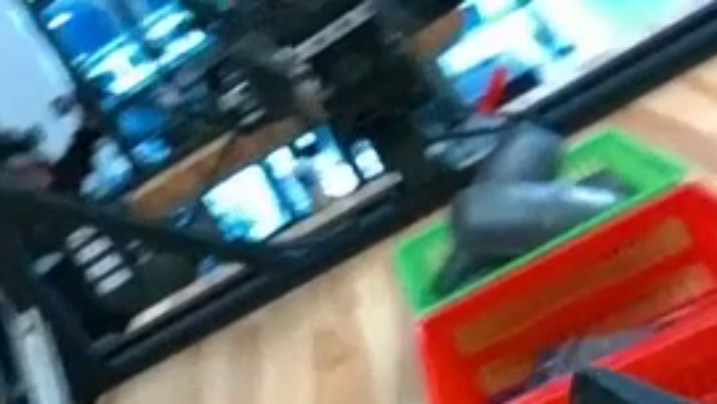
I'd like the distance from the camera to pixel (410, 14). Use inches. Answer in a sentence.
Measured from the camera, pixel (410, 14) is 22.7 inches away.
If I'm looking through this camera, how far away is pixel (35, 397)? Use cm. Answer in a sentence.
From where the picture was taken, pixel (35, 397) is about 73.0 centimeters away.
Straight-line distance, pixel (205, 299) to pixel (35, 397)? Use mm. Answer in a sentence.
Pixel (205, 299) and pixel (35, 397) sit about 183 millimeters from each other.
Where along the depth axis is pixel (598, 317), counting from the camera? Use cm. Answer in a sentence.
The z-distance from the camera to pixel (598, 317) is 44.9 centimeters.
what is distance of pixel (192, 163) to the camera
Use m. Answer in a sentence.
From the lens, pixel (192, 163) is about 1.808 meters away.
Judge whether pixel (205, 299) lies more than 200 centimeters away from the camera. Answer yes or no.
no
